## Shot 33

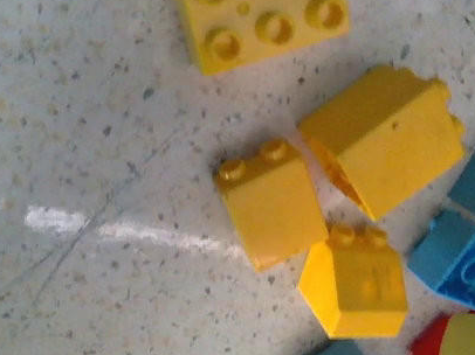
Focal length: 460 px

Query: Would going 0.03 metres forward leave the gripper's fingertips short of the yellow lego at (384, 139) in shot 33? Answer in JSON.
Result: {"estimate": true}
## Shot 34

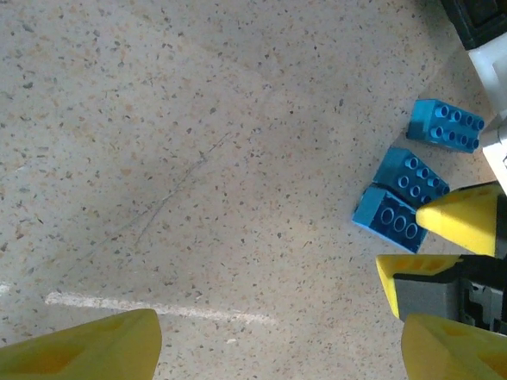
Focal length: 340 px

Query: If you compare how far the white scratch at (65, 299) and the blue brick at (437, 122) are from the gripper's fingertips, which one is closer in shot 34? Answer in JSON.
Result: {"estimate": "white scratch"}
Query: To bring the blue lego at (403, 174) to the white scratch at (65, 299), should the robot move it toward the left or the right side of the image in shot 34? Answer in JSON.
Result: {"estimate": "left"}
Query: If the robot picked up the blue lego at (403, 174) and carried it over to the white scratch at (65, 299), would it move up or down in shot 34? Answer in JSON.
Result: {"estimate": "down"}
